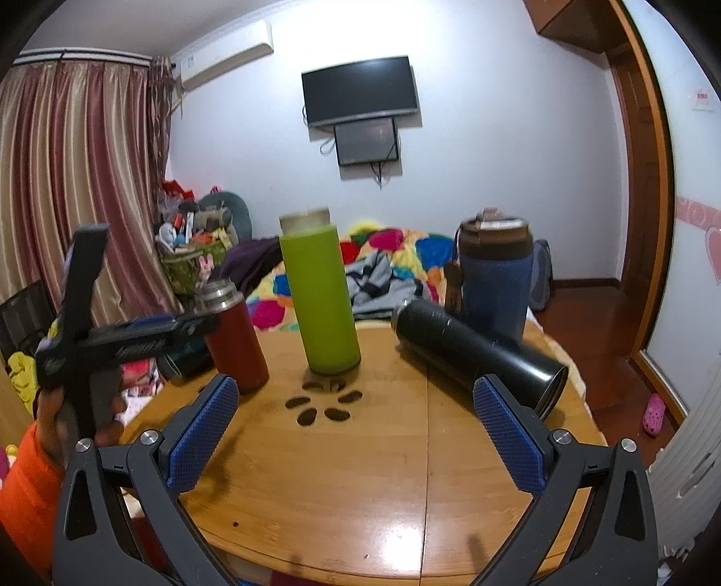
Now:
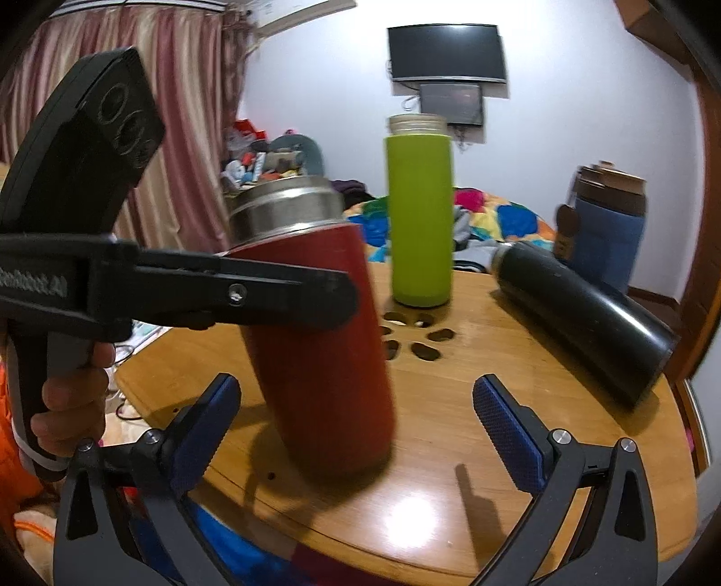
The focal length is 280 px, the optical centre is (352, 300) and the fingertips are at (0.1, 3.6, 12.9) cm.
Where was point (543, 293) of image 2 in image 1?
[434, 349]
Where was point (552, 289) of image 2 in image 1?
[440, 345]
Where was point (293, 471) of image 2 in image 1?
[253, 519]
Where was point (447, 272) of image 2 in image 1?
[351, 341]
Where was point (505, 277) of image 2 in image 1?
[403, 335]
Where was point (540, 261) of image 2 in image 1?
[428, 320]
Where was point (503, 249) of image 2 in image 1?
[399, 309]
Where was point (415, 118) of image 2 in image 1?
[303, 214]
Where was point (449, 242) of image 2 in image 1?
[347, 318]
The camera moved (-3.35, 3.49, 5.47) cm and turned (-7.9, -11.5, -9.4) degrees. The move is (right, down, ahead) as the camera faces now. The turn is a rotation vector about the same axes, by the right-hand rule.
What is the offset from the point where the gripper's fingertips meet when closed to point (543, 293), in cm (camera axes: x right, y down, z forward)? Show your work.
Same point in image 1: (434, 349)
Lens distortion: too large to triangulate
Depth ≈ 19.8 cm
Right of the camera ≈ 16.3 cm
Down from the camera ≈ -0.5 cm
Offset = (right, down, depth) - fingertips = (16.3, -0.5, 19.8) - (0.1, 3.6, 12.9) = (16.2, -4.1, 6.9) cm
If I closed now, would that point be between the fingertips? no
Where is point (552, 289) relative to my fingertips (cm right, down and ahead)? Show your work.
Same point in image 1: (440, 345)
Lens distortion: too large to triangulate
Depth ≈ 18.8 cm
Right of the camera ≈ 16.5 cm
Down from the camera ≈ -0.9 cm
Offset = (right, down, depth) - fingertips = (16.5, -0.9, 18.8) - (0.1, 3.6, 12.9) = (16.4, -4.5, 5.9) cm
If I closed now, would that point be between the fingertips? no
